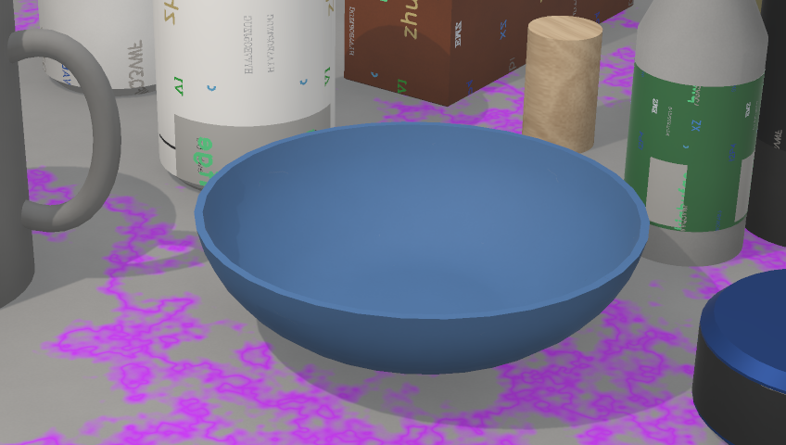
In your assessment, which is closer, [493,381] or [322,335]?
[322,335]

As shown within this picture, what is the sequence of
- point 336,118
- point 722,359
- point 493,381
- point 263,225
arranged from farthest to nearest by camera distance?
point 336,118 > point 263,225 > point 493,381 > point 722,359

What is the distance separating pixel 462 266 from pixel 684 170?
91mm

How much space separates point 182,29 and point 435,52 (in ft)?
0.511

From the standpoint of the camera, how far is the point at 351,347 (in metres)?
0.534

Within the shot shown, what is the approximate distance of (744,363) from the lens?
0.520 metres

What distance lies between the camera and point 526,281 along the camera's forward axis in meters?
0.624

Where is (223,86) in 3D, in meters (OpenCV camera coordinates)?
(-0.068, -0.054, 0.672)

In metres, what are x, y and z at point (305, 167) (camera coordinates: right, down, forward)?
(-0.034, -0.021, 0.646)

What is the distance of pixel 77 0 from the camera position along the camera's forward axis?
0.772 meters

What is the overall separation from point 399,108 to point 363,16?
4.9 cm

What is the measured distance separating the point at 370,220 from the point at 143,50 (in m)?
0.189

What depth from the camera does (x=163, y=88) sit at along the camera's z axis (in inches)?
27.22

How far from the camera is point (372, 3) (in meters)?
0.796

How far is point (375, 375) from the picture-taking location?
57.3cm

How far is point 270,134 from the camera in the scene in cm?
68.3

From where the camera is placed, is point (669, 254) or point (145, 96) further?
point (145, 96)
